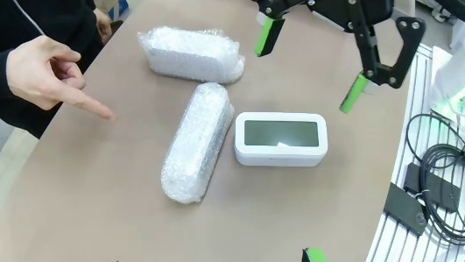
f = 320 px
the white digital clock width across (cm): 8.0
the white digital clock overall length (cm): 13.6
